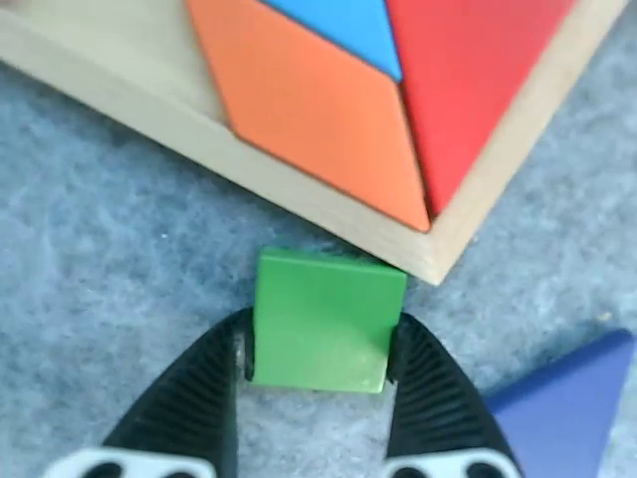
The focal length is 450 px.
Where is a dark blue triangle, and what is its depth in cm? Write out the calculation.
Pixel: (562, 408)
Endpoints: (556, 362), (603, 455)
Size in the image = sqrt((603 - 556)^2 + (455 - 362)^2) = 104 px
Real size: about 2.8 cm
Distance from the camera = focal length * real size / size in the image = 450 * 2.8 / 104 = 12.1 cm
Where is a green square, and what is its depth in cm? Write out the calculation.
Pixel: (327, 319)
Endpoints: (250, 312), (392, 335)
Size in the image = sqrt((392 - 250)^2 + (335 - 312)^2) = 144 px
Real size: about 3.4 cm
Distance from the camera = focal length * real size / size in the image = 450 * 3.4 / 144 = 10.6 cm
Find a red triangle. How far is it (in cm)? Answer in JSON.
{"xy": [468, 70], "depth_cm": 9.1}
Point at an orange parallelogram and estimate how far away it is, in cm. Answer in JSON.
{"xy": [318, 111], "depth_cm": 9.3}
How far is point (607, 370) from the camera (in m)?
0.114
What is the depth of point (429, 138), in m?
0.094
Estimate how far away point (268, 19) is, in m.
0.087
